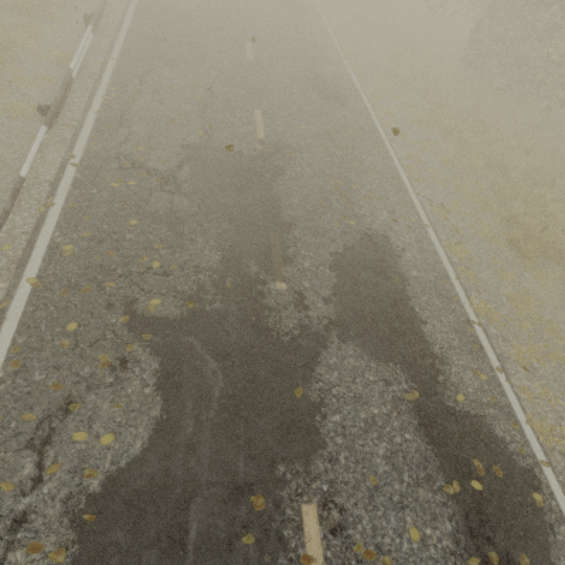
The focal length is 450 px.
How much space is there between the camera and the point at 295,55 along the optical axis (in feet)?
52.1

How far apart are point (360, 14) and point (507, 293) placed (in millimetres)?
18594

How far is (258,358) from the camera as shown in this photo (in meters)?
6.28

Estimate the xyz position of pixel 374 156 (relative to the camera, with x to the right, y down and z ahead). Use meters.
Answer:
(2.42, -3.20, 11.92)

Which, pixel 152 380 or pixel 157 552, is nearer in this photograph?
pixel 157 552

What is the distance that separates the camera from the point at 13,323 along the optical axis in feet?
19.9

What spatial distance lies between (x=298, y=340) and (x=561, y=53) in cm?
1538

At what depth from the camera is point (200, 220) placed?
830 cm

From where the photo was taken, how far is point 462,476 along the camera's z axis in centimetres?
558

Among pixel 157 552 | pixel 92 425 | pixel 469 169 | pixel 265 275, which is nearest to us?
pixel 157 552

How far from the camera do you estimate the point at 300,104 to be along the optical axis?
1306 cm

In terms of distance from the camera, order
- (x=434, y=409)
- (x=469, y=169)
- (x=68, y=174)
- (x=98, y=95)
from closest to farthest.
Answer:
(x=434, y=409) < (x=68, y=174) < (x=98, y=95) < (x=469, y=169)

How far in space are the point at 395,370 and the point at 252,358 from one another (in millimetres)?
2179

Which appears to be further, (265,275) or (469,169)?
(469,169)

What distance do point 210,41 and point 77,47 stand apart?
3.90 meters

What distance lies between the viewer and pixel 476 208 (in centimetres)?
1156

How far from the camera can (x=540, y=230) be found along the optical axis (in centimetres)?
1045

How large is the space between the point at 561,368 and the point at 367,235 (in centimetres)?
439

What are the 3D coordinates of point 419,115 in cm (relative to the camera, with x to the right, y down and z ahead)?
(450, -533, 1496)

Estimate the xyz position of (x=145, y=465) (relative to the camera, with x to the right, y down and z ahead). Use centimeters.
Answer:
(-150, 203, 493)

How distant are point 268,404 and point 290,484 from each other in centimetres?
109

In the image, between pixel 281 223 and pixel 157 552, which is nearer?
pixel 157 552

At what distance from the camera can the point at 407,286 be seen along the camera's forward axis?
8.25 metres
